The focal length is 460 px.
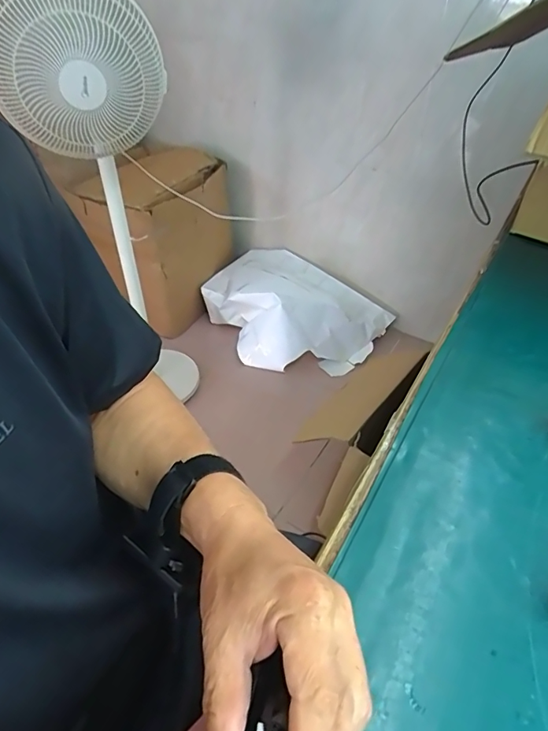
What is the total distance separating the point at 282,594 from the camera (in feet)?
0.758

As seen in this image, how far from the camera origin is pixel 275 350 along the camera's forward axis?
1570mm

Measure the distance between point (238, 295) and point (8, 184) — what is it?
4.501 feet

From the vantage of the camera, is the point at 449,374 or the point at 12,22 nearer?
the point at 449,374

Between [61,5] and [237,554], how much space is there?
0.881 meters

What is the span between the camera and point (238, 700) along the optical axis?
224mm

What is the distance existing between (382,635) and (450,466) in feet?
0.498

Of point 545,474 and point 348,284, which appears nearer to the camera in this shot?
point 545,474

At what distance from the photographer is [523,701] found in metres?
0.268

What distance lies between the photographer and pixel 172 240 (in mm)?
1557

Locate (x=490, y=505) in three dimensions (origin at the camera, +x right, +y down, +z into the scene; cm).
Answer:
(17.1, 11.1, 36.2)

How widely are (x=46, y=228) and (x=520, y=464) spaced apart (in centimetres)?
40.2

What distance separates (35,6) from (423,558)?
0.953 m

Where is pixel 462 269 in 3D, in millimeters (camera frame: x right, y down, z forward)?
(593, -303, 1438)

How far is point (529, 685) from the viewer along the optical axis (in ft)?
0.901

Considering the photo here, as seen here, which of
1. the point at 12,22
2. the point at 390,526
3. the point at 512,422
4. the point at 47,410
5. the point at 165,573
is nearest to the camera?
the point at 47,410

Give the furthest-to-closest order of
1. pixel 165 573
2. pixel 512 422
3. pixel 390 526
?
pixel 512 422 → pixel 390 526 → pixel 165 573

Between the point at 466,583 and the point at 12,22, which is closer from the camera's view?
the point at 466,583

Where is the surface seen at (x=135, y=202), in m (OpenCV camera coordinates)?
(-0.414, -0.487, 1.365)

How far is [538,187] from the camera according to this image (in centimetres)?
66.6

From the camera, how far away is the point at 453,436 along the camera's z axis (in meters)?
0.423

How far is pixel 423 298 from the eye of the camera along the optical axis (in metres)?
1.664
